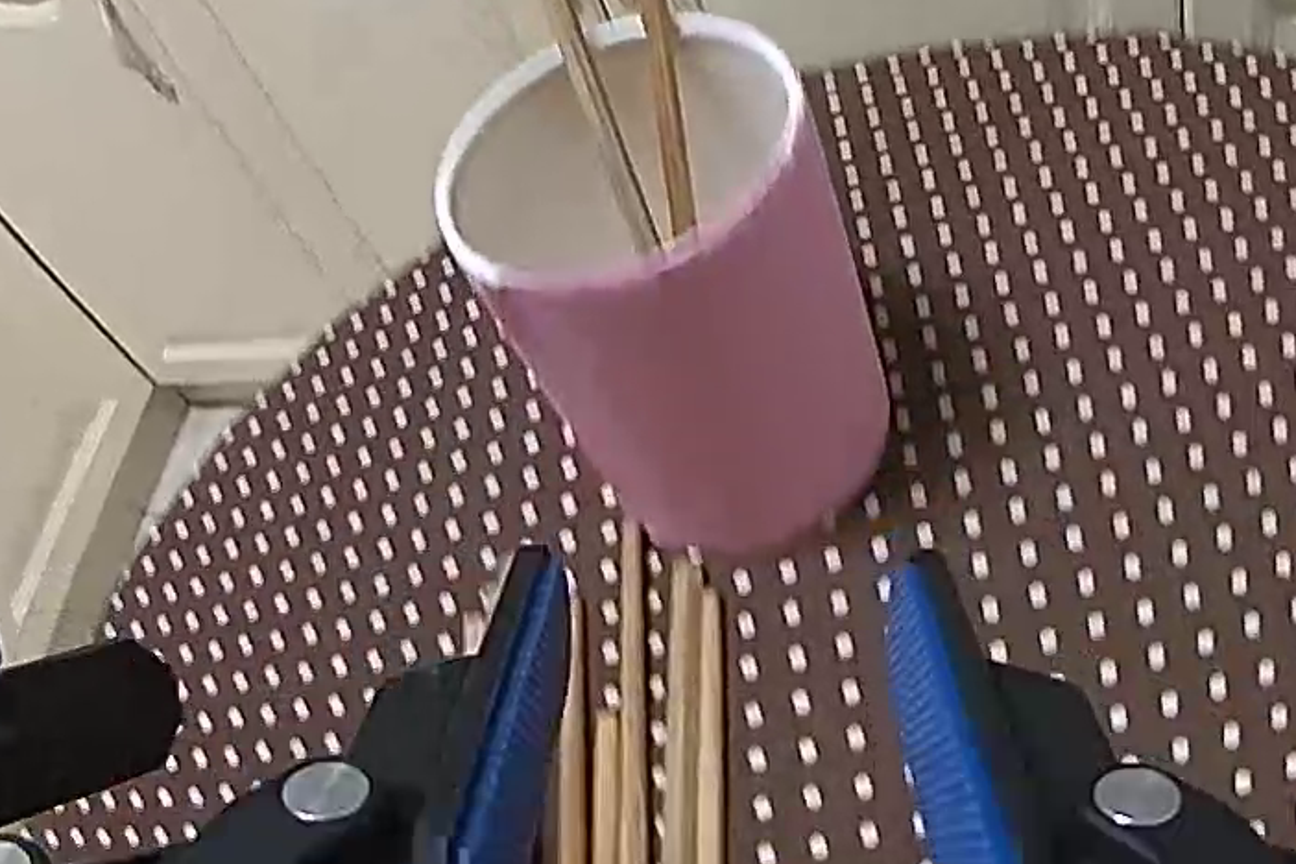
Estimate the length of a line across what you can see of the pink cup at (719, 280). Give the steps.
Physical size ≈ 7.3 cm
Opposite edges: (508, 342), (848, 243)
Size in pixels = √((848 − 508)² + (342 − 243)²) = 354 px
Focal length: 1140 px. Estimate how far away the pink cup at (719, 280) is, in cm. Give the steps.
Depth = focal length × physical size / size in pixels = 1140 × 7.3 / 354 = 23.5 cm
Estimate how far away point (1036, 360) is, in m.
0.295
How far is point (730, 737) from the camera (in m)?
0.252
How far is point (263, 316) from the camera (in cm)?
117.8
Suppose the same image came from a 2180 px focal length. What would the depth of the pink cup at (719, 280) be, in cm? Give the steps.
Depth = focal length × physical size / size in pixels = 2180 × 7.3 / 354 = 45.0 cm
